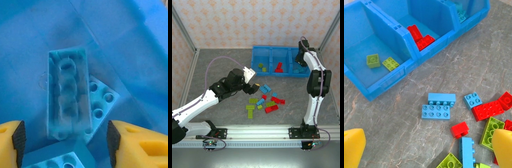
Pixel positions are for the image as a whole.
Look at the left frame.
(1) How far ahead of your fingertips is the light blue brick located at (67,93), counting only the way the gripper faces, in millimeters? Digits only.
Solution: 56
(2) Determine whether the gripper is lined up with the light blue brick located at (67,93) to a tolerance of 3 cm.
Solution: yes
